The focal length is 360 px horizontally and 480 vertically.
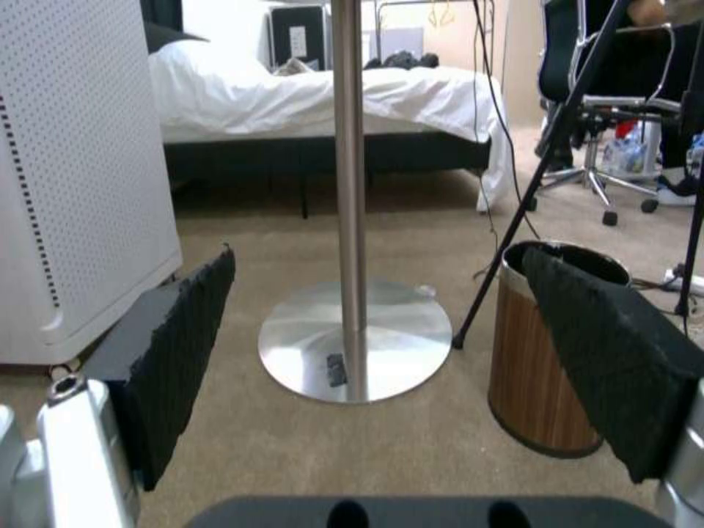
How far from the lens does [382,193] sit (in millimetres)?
2293

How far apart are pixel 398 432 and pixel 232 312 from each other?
0.658 meters

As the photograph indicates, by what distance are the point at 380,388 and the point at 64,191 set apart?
84.8cm

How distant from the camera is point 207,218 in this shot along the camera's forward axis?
6.572 ft

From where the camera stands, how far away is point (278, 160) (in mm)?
1892

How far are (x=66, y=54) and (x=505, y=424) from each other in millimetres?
1206

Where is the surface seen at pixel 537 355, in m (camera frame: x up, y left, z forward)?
(-0.124, -0.339, 0.651)

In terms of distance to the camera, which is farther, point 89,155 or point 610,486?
point 89,155

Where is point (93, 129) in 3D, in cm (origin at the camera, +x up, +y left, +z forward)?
(27.3, 69.2, 94.0)

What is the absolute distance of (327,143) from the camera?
1.866 metres

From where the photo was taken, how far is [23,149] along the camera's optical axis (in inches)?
30.17

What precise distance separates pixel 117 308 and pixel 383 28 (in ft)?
14.485

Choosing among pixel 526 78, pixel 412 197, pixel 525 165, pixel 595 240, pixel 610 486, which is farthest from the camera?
pixel 526 78

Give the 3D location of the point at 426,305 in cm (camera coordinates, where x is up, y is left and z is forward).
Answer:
(-9.5, -23.2, 112.2)

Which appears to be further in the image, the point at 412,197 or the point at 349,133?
the point at 412,197

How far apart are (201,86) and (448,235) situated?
4.436 ft

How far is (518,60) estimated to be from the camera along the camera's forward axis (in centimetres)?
482.9

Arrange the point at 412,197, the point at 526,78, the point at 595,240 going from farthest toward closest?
the point at 526,78, the point at 412,197, the point at 595,240

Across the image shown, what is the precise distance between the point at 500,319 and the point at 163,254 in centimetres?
110.2

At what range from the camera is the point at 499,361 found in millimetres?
738

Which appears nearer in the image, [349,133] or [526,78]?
[349,133]

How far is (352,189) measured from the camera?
91.1 centimetres

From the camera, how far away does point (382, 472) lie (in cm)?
66.8
